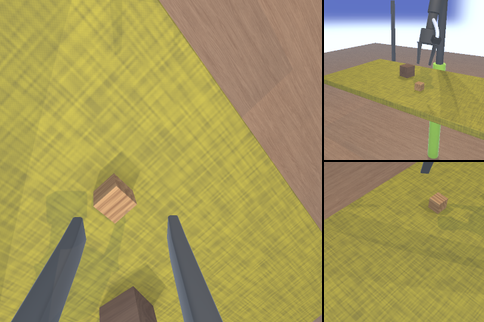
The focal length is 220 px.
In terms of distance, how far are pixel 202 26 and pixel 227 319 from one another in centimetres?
104.9

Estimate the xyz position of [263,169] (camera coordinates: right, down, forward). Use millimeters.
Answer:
(146, 11, 330)

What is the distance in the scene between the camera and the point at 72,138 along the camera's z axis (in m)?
0.240

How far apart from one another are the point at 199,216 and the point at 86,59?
0.252 meters

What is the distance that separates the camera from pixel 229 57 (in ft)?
3.489

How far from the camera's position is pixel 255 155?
0.318 m

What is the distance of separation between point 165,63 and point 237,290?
409 millimetres

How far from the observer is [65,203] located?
0.265 metres

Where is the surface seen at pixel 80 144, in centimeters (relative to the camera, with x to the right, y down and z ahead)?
(-9.2, -1.9, 24.5)

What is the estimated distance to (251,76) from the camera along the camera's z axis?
1130 millimetres

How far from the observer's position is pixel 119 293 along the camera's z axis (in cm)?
34.3

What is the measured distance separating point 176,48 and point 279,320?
0.575 metres

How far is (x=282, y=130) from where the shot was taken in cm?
129.8

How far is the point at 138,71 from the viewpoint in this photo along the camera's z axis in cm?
23.5

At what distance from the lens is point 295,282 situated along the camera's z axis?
45.5 cm

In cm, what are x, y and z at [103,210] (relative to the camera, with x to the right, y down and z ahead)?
(-6.5, 5.6, 24.4)
